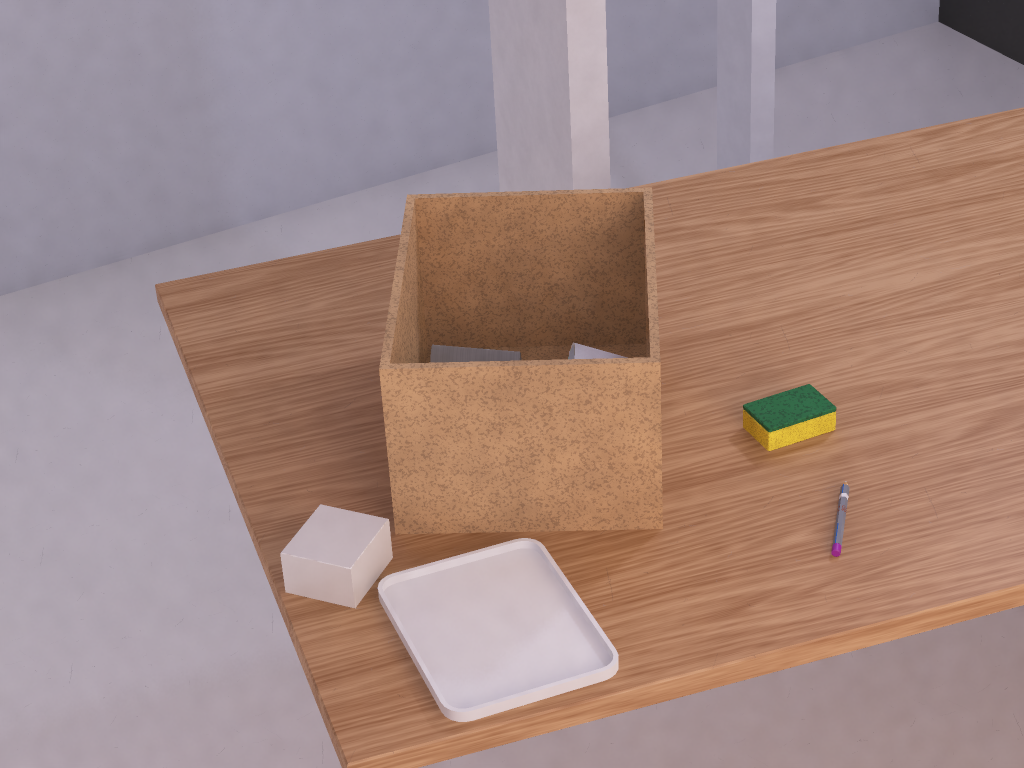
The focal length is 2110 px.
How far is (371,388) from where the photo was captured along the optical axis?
2634 millimetres

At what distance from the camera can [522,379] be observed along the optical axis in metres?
2.258

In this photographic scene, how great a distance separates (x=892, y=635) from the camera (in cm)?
221.9

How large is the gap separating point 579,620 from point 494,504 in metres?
0.191

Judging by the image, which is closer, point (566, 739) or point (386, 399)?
point (386, 399)

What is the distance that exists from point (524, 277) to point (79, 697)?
1.277 meters

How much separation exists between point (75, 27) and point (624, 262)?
215.0cm

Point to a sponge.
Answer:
(789,417)

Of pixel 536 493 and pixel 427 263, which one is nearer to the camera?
pixel 536 493

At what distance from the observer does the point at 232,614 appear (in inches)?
142.92

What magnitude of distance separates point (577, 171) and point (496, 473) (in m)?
1.253

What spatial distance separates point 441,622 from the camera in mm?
2236

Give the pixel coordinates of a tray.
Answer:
(496, 629)

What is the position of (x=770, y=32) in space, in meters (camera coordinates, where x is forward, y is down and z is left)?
(4.010, -0.667, -0.491)

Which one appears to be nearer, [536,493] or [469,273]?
[536,493]

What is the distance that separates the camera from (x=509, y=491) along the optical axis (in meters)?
2.339

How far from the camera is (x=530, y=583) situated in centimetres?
228.4

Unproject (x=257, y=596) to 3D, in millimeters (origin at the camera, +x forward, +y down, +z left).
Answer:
(3669, 369, 442)

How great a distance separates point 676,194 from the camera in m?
3.028
